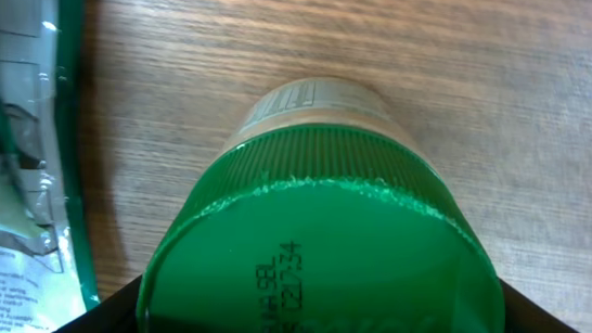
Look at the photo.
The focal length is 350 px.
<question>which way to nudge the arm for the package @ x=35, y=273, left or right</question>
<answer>left</answer>
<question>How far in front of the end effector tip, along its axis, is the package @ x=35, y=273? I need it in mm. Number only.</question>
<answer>38</answer>
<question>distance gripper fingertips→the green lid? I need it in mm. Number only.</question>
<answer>38</answer>
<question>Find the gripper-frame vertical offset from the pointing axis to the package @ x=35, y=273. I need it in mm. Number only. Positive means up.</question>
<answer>-44</answer>
